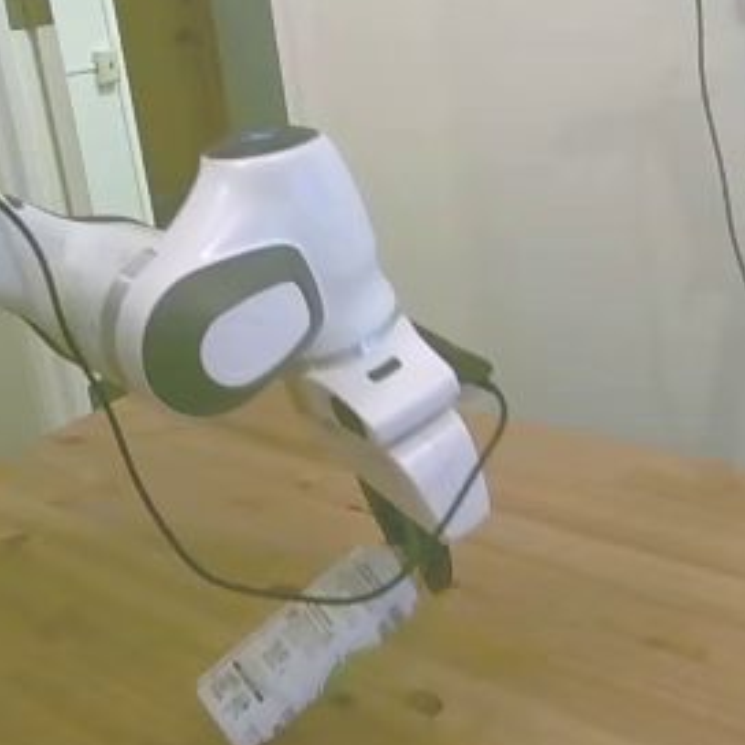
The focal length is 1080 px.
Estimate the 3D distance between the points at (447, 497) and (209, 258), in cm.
19.8
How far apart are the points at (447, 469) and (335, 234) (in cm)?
15.2
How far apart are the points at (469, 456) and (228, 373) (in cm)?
15.6
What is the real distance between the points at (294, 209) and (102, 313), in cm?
12.0
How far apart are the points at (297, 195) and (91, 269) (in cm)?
12.8
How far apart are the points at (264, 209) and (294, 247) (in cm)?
2.7
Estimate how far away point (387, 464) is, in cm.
66.3
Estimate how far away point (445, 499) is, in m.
0.626
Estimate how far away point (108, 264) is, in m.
0.612
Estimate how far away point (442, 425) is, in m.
0.628
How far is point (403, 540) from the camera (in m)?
0.762
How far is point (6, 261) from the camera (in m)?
0.613
